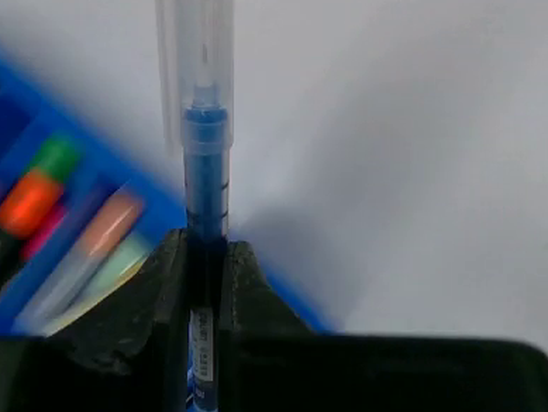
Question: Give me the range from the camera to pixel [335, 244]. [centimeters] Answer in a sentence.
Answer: Pixel [335, 244] lies at roughly 38.4 cm from the camera.

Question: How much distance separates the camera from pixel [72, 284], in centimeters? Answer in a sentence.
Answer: The range from the camera to pixel [72, 284] is 36.2 cm.

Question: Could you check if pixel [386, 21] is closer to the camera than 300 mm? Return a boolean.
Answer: False

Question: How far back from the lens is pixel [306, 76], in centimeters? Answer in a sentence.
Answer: Along the camera's viewing axis, pixel [306, 76] is 38.9 cm out.

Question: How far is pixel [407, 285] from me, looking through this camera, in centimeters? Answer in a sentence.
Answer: Pixel [407, 285] is at a depth of 38.3 cm.

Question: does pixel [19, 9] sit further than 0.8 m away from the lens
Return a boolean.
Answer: False

